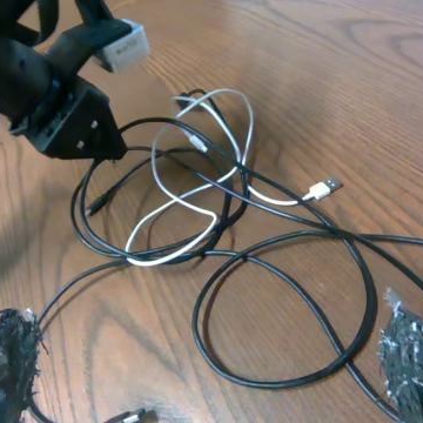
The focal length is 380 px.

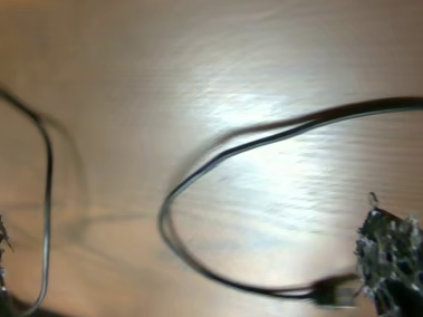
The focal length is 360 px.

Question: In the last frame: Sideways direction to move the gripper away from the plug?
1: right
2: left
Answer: 2

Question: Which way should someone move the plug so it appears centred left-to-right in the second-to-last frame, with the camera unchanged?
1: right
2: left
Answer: 1

